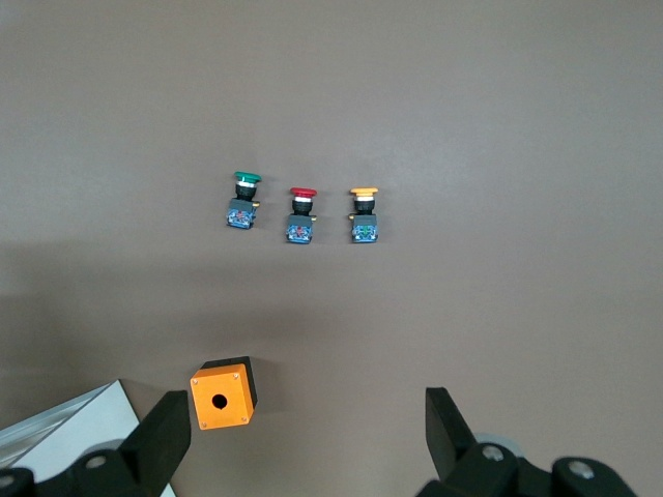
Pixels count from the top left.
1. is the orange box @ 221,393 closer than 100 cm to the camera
yes
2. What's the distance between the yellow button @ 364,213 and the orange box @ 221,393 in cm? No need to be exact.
32 cm
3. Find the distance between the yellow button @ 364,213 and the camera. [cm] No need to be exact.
57 cm
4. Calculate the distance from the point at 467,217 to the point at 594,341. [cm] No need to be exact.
27 cm
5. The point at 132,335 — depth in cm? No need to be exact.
62 cm
